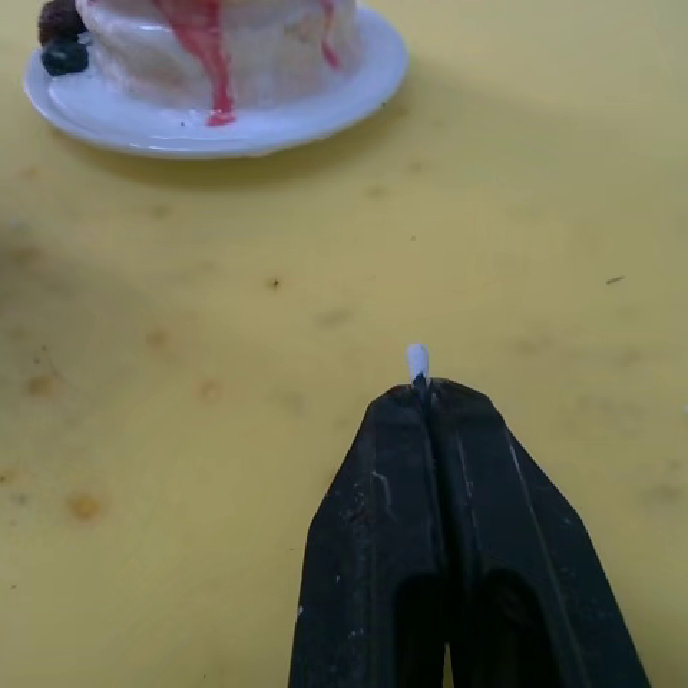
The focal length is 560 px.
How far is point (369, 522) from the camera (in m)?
0.064
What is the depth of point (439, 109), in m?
0.193
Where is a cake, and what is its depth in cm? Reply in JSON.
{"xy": [218, 58], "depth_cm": 14.8}
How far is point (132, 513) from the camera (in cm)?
10.0
